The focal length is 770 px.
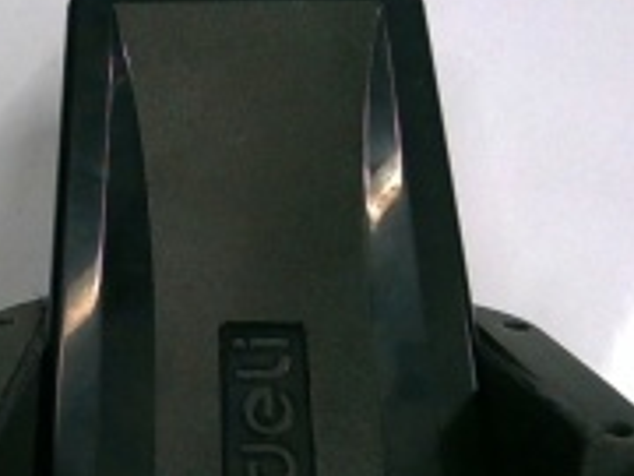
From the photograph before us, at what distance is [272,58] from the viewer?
0.093 metres

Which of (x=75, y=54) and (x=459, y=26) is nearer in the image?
(x=75, y=54)

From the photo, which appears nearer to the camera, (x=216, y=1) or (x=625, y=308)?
(x=216, y=1)

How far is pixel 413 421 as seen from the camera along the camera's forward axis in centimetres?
7.8

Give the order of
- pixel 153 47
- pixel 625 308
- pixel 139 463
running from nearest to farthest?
1. pixel 139 463
2. pixel 153 47
3. pixel 625 308

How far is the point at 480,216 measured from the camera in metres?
0.138

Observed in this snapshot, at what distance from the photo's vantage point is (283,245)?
83 millimetres

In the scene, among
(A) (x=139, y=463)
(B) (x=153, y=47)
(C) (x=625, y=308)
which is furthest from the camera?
(C) (x=625, y=308)

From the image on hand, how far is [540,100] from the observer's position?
15.1cm

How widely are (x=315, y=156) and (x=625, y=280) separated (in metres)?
0.073

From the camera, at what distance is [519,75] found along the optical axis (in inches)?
6.00

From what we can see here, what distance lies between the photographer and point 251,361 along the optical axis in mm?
77

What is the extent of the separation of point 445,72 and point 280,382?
0.294 ft

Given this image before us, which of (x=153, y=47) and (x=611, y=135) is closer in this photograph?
(x=153, y=47)

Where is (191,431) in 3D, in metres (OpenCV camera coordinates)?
(-0.012, 0.019, 0.073)

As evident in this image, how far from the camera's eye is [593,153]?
5.82 inches

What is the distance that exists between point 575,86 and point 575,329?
48 millimetres

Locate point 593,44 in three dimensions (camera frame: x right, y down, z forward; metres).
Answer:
(0.051, -0.036, 0.159)

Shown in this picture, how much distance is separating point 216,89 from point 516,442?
0.050 m

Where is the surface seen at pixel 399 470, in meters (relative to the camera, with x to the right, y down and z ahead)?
(0.008, 0.023, 0.075)

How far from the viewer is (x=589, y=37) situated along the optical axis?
6.27 inches
